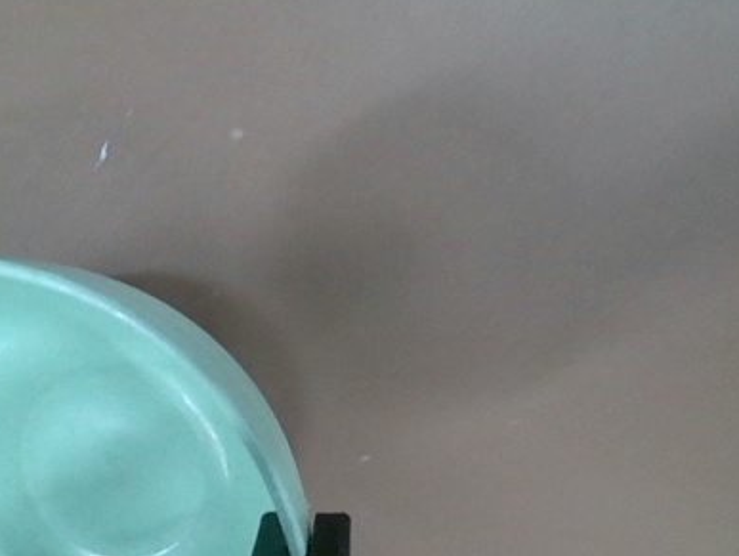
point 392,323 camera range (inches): 12.5
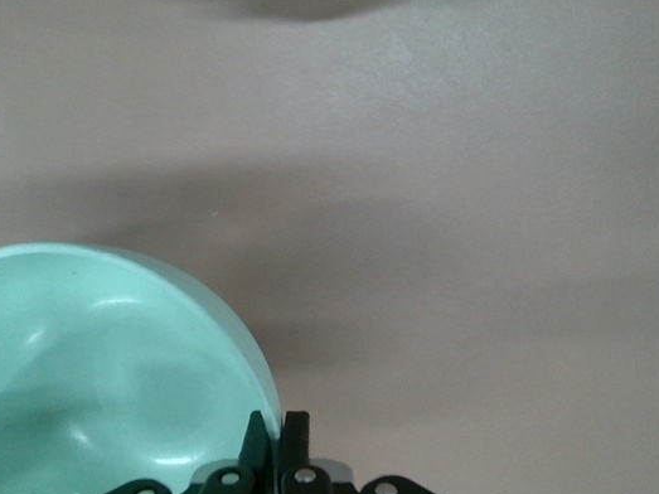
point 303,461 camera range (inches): 4.9
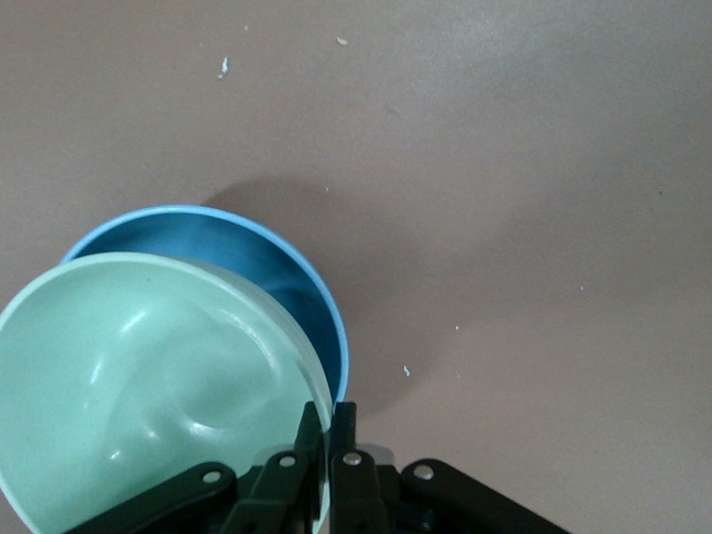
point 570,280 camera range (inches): 8.8
